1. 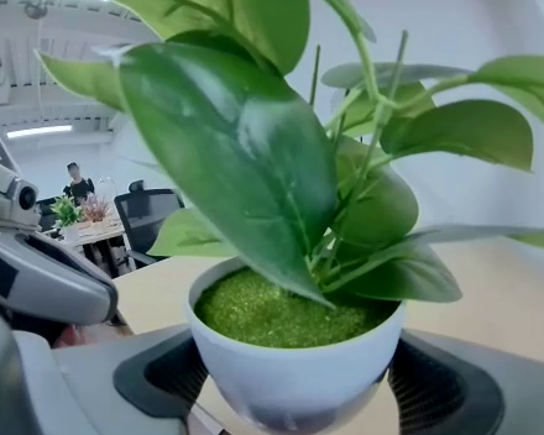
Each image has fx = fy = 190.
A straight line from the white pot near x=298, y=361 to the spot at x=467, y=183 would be 104 centimetres long.
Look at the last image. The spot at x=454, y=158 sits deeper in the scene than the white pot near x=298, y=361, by 56 centimetres.
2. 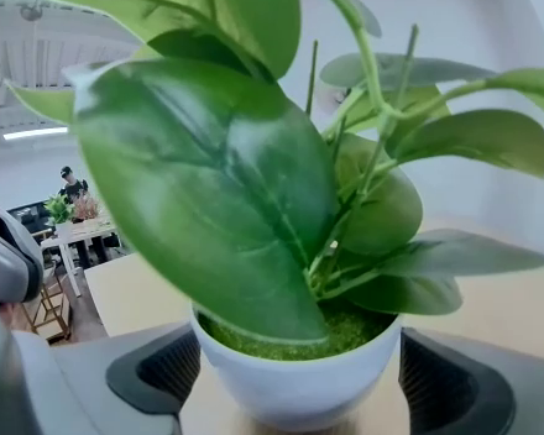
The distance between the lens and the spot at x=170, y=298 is 22 centimetres.
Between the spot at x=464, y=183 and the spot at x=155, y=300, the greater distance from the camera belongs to the spot at x=464, y=183.
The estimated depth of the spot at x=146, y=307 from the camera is 20 centimetres.
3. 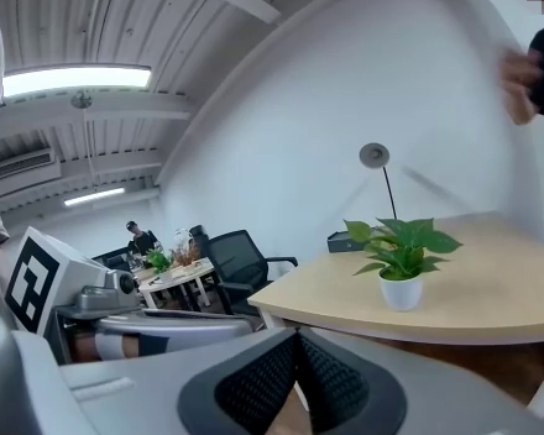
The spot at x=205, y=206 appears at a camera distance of 251 centimetres.
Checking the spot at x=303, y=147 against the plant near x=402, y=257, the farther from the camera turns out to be the spot at x=303, y=147.
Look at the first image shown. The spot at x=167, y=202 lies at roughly 119 centimetres from the camera.
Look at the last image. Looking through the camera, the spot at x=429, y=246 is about 25 centimetres away.
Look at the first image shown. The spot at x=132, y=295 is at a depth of 29 centimetres.
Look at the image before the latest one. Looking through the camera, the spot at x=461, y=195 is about 59 centimetres away.
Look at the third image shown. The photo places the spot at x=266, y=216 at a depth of 181 centimetres.
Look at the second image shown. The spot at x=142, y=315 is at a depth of 18 centimetres.
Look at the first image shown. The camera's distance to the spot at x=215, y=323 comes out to 6 centimetres.
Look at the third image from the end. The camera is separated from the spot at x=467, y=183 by 57 centimetres.
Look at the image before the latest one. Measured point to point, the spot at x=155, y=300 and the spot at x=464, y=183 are 110 centimetres apart.
